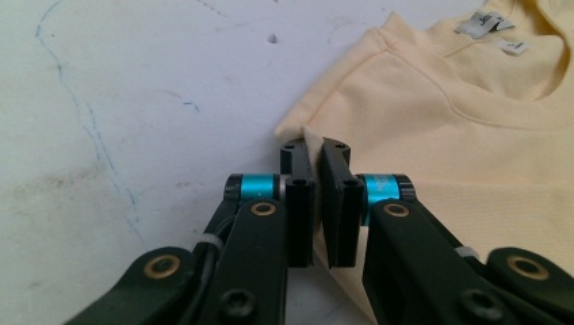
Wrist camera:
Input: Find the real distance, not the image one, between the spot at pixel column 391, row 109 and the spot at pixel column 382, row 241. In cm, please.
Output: 6.7
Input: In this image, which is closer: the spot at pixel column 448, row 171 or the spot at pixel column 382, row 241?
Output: spot at pixel column 382, row 241
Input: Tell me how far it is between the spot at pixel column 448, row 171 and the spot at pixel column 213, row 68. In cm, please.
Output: 10.8
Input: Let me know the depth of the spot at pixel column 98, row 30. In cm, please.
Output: 12.8
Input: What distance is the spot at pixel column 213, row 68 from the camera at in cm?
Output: 13.2
